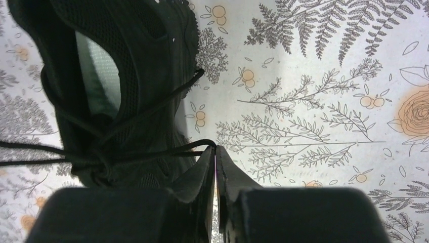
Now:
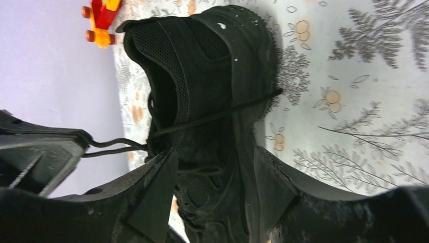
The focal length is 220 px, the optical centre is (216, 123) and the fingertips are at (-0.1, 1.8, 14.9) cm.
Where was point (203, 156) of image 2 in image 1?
[155, 149]
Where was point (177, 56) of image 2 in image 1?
[121, 33]
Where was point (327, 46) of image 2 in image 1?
[242, 32]
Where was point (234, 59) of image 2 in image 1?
[172, 39]
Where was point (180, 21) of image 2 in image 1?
out of view
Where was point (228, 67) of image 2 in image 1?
[168, 48]
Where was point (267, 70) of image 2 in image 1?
[191, 51]
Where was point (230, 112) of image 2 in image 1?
[174, 96]
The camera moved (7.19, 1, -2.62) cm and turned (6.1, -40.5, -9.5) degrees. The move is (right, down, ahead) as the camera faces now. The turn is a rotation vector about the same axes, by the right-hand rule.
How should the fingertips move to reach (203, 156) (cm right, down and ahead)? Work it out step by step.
Same point in image 1: (155, 149)
Lens distortion: small
Without the rotation = (155, 149) rotated by (-6.1, 40.5, 9.5) degrees = (312, 179)
Parallax in x = 312 - 203 = 109 px
Pixels from centre = 312 - 216 = 96 px
Depth = (focal length · move right - pixels from centre · move ahead) / parallax = (220 · 7.19 - 96 · (-2.62)) / 109 = (1581.8 - (-251.52)) / 109 = 1833.32 / 109 = 16.8 cm
Right of the camera = (x - centre x) · depth / focal length = (203 - 216) · 16.8 / 220 = -1.0 cm
Down from the camera = (y - centre y) · depth / focal length = (156 - 123) · 16.8 / 220 = 2.5 cm
Offset = (right, down, depth) - fingertips = (-1.0, 2.5, 16.8) - (-0.1, 1.8, 14.9) = (-0.9, 0.7, 1.9) cm
Between the fingers? no
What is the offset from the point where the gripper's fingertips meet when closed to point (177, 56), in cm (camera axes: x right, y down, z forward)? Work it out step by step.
Same point in image 1: (121, 33)
Lens distortion: small
Without the rotation = (121, 33) rotated by (-6.1, 40.5, 9.5) degrees = (297, 61)
Parallax in x = 297 - 177 = 120 px
Pixels from centre = 297 - 216 = 81 px
Depth = (focal length · move right - pixels from centre · move ahead) / parallax = (220 · 7.19 - 81 · (-2.62)) / 120 = (1581.8 - (-212.22)) / 120 = 1794.02 / 120 = 15.0 cm
Right of the camera = (x - centre x) · depth / focal length = (177 - 216) · 15.0 / 220 = -2.7 cm
Down from the camera = (y - centre y) · depth / focal length = (56 - 123) · 15.0 / 220 = -4.6 cm
Offset = (right, down, depth) - fingertips = (-2.7, -4.6, 15.0) - (-0.1, 1.8, 14.9) = (-2.6, -6.4, 0.1) cm
Between the fingers? no
